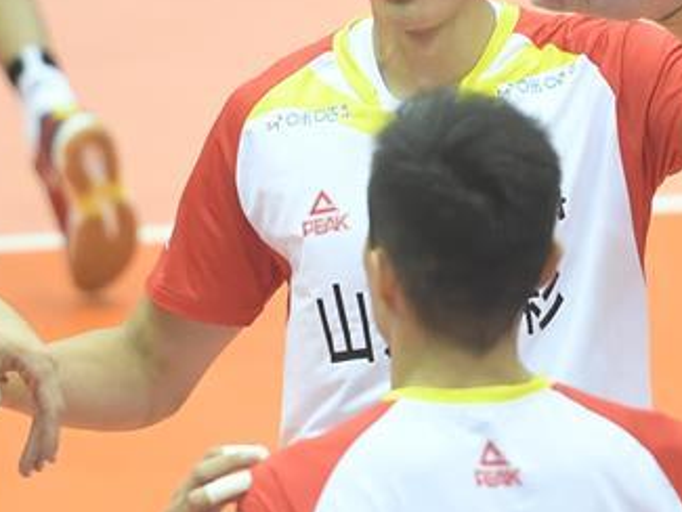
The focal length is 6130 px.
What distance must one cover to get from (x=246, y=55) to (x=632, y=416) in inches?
542

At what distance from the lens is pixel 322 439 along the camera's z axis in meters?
7.42

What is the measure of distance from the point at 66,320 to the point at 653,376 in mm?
1900

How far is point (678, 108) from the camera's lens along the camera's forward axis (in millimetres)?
9437

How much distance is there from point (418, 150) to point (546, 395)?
34 cm

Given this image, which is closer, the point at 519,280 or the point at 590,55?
the point at 519,280

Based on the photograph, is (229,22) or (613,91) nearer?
(613,91)

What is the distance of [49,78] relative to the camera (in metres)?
18.0

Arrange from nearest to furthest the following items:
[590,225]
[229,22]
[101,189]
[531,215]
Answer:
[531,215], [590,225], [101,189], [229,22]

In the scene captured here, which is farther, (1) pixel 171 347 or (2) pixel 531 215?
(1) pixel 171 347

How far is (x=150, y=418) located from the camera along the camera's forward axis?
10.3 meters

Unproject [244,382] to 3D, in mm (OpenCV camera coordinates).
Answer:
(-271, 356, 17202)

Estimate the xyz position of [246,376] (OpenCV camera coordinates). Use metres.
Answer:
(-0.27, 0.34, 17.30)

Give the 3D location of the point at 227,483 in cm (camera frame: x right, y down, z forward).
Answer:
(-14, 28, 740)

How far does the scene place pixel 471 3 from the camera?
378 inches

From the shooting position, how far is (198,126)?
20333mm

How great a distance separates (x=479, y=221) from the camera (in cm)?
722

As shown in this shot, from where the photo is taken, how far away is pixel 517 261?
7280 mm

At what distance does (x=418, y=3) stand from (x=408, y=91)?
191mm

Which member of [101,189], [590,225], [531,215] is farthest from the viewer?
[101,189]

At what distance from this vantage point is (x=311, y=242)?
9.32 m

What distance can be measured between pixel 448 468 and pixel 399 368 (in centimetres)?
29

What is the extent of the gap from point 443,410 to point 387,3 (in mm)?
2224
